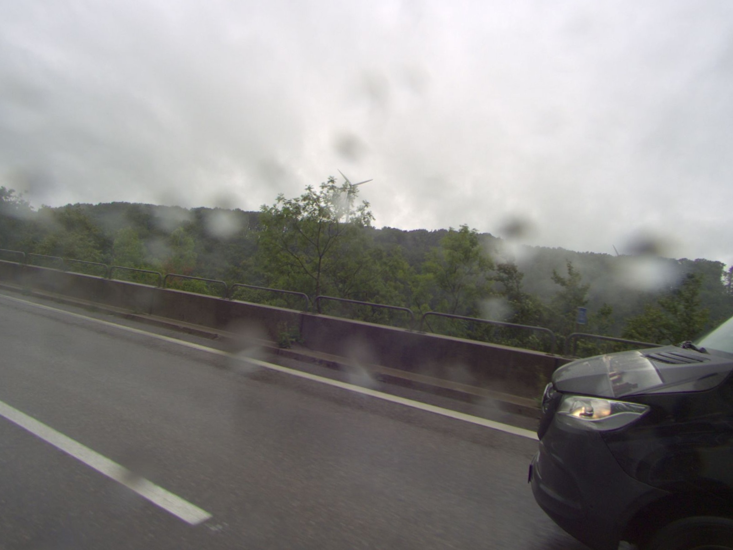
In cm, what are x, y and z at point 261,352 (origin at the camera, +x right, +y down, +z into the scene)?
(-209, 148, 895)

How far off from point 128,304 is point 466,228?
1164 centimetres

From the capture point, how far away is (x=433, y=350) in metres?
7.98

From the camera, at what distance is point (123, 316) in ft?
37.8

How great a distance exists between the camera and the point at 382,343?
8.50m

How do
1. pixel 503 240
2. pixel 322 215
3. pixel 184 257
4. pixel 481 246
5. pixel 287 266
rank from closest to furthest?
pixel 503 240
pixel 322 215
pixel 481 246
pixel 287 266
pixel 184 257

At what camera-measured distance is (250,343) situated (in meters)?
9.37

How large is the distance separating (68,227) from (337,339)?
29410 mm

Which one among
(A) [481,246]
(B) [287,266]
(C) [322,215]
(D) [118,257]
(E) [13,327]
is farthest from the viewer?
(D) [118,257]

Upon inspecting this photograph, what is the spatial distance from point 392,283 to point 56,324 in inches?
526

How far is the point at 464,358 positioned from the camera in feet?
25.3

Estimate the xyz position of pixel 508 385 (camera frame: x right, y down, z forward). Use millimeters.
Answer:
(2315, 1724, 7303)

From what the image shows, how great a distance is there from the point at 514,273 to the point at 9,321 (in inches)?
484

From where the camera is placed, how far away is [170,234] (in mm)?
33327

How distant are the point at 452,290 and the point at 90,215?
27594 mm

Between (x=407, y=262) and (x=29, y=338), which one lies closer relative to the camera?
(x=29, y=338)

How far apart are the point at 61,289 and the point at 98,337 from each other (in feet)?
24.2

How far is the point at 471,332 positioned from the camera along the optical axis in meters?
14.0

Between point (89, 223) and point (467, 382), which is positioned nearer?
point (467, 382)

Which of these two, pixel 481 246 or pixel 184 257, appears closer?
pixel 481 246

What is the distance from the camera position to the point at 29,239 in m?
31.5

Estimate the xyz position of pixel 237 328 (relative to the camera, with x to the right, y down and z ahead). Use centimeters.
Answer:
(-299, 120, 1040)

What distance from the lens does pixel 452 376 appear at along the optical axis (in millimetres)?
7774
